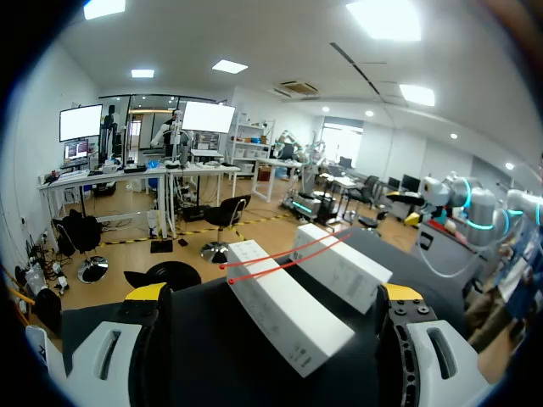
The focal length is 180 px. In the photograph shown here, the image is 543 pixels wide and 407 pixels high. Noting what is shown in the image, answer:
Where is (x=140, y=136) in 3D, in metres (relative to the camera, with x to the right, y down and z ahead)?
(-4.056, -2.187, 3.935)

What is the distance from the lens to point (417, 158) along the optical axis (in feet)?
11.535

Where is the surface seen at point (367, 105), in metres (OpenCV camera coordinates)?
(2.168, -2.452, 3.302)

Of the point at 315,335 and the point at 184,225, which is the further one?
the point at 184,225

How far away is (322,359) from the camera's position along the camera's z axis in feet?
0.541

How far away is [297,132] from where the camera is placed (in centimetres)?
548.8

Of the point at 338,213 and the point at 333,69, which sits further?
the point at 338,213

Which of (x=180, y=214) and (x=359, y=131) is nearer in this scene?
(x=180, y=214)

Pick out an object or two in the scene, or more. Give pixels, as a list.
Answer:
- tape [229,227]

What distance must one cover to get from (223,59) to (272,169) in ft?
7.674

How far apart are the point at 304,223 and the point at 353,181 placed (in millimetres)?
1056

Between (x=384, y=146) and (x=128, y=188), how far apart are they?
6.381m

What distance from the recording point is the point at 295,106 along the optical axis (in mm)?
5016

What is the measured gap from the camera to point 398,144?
3896 millimetres

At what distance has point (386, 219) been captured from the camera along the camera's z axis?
12.497ft

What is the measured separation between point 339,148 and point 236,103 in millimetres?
3588

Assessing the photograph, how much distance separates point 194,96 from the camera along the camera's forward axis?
437.4 centimetres

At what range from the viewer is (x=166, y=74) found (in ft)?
8.755
